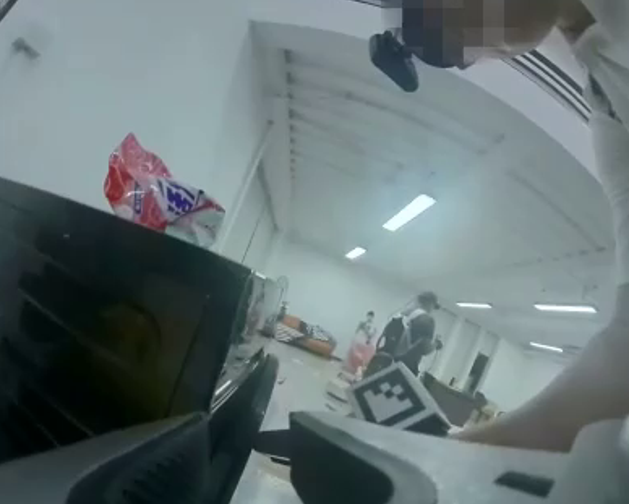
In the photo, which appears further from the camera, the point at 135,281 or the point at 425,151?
the point at 425,151

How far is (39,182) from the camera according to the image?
44.0 centimetres

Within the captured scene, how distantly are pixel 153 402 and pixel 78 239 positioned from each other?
0.17m

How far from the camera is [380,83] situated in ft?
6.19

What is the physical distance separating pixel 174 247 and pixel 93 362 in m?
0.14

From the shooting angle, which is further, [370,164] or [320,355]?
[320,355]

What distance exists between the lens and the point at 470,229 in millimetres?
3389

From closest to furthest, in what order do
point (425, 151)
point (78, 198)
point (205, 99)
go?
point (78, 198), point (205, 99), point (425, 151)

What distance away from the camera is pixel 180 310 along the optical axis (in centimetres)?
15.7

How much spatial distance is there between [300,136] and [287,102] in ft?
1.93

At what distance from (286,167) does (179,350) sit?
12.428ft

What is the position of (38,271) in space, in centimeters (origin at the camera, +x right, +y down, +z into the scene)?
(-27.9, 0.7, 14.8)

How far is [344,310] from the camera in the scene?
21.405 feet

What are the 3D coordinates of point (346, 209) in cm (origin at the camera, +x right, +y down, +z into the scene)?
(57.5, -76.1, 453.0)

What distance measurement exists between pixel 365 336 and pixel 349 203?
123.68 inches

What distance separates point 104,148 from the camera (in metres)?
0.67

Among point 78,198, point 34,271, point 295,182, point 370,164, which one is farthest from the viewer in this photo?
point 295,182

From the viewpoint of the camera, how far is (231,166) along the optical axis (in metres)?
1.90

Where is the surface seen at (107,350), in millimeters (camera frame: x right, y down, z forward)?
(-173, 81, 145)

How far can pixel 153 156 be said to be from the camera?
1.229 ft

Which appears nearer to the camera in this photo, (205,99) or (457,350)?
(205,99)

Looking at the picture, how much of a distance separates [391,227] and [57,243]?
3730mm

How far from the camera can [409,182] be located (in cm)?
304.2
